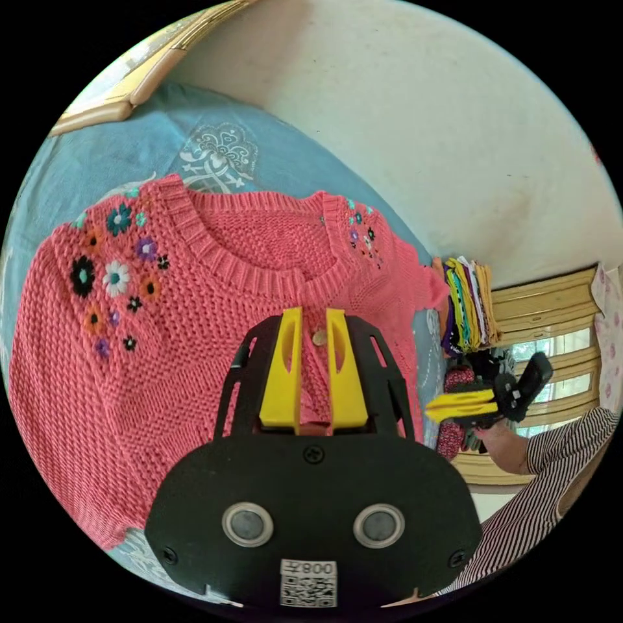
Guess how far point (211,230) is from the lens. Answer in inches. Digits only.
6.0
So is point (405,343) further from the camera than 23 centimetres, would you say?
Yes.
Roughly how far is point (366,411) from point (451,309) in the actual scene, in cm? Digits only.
81.0
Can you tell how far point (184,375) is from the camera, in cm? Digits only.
12.6
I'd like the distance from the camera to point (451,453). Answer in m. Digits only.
0.490
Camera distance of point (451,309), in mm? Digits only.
646
